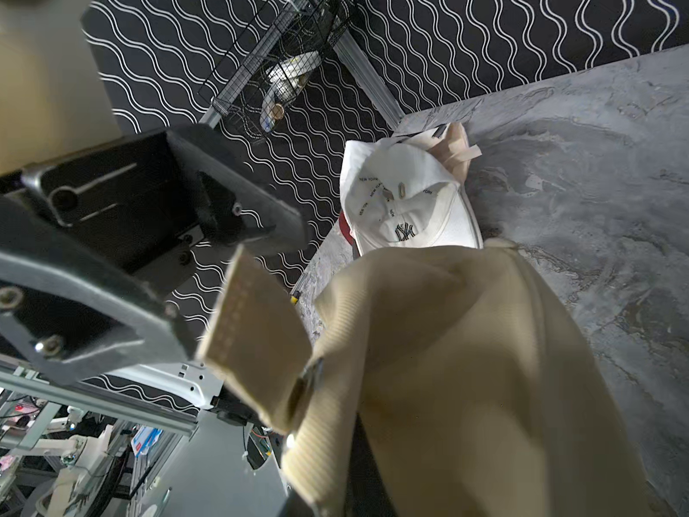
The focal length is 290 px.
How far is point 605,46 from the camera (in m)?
0.470

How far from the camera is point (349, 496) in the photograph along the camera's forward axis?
6.3 cm

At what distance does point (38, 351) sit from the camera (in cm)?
9.5

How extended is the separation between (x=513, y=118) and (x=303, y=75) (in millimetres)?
431

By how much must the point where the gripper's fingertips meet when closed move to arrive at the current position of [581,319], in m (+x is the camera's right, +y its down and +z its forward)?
(0.260, 0.013, 0.226)

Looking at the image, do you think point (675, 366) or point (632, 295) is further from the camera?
point (632, 295)

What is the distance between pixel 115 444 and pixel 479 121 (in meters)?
1.638

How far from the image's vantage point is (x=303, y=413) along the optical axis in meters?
0.078

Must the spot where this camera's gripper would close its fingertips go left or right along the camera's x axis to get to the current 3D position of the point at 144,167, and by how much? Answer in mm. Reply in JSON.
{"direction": "left", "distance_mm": 89}

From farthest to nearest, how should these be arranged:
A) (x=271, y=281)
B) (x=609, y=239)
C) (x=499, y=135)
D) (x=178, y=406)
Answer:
1. (x=178, y=406)
2. (x=499, y=135)
3. (x=609, y=239)
4. (x=271, y=281)

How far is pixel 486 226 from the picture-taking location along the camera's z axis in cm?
46.8

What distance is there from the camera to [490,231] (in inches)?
18.03

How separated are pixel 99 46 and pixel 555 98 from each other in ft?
2.802

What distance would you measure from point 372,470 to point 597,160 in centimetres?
50.4

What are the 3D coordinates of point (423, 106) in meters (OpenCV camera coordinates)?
(0.229, -0.411, 0.831)

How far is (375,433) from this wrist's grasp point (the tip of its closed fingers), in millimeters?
18

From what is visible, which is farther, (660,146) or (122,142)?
(660,146)

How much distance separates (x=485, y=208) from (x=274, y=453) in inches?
21.45

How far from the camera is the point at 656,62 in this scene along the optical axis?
0.411 metres

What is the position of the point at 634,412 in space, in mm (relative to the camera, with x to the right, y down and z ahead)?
(256, 127, 262)

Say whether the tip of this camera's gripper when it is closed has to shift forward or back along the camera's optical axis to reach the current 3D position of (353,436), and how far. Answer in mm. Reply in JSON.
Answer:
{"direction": "back", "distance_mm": 21}

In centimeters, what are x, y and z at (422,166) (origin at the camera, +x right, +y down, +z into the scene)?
(12.2, -13.6, 45.5)

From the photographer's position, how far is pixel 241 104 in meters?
0.686

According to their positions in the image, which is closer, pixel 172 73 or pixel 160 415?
pixel 172 73

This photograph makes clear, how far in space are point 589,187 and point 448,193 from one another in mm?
176

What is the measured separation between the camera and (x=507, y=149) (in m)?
0.519

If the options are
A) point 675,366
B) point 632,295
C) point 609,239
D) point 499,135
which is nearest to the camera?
point 675,366
